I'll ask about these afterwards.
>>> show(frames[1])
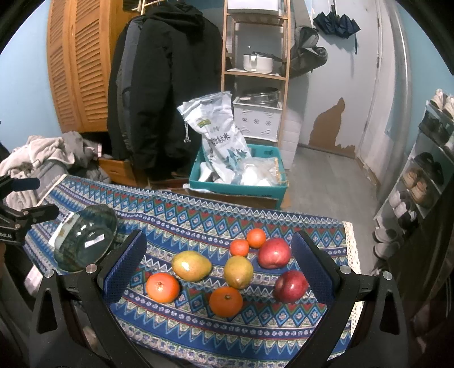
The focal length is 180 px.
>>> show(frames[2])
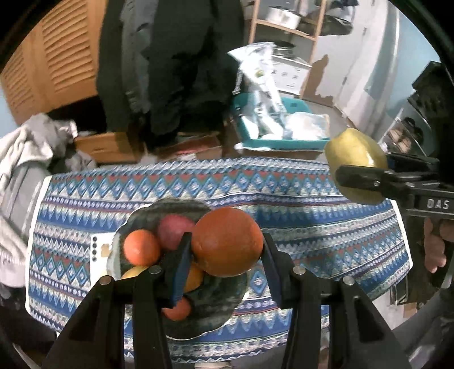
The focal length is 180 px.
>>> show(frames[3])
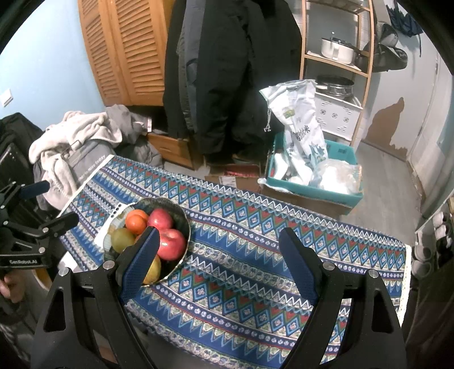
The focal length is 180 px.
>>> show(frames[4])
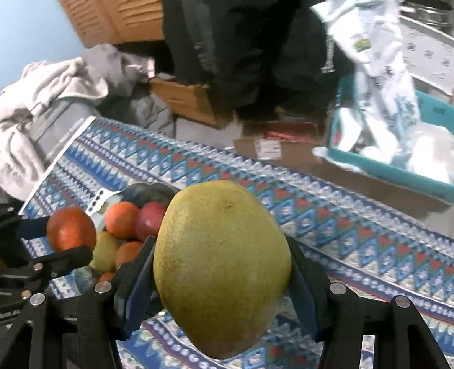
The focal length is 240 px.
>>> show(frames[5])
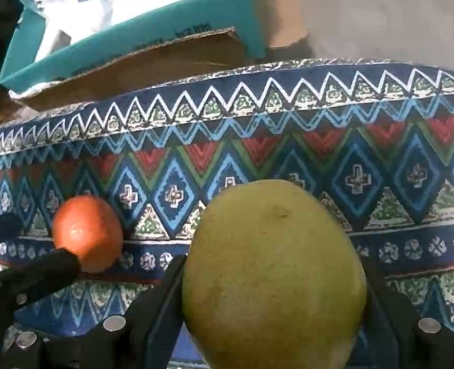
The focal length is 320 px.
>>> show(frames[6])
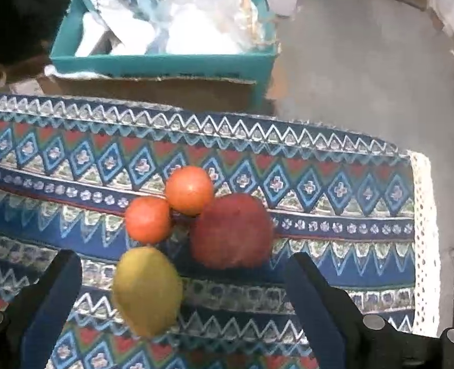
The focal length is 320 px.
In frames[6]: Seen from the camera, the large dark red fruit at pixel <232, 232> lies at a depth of 0.252 meters.
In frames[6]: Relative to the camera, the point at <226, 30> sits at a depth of 0.452 meters.
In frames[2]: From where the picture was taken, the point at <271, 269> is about 0.085 meters away.
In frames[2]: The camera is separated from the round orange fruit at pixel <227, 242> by 0.095 meters.
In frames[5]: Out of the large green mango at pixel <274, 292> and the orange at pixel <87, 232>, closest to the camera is the large green mango.
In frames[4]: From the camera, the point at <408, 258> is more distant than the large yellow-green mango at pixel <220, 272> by 0.188 meters.
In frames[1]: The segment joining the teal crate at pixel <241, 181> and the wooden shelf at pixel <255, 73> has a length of 0.482 meters.
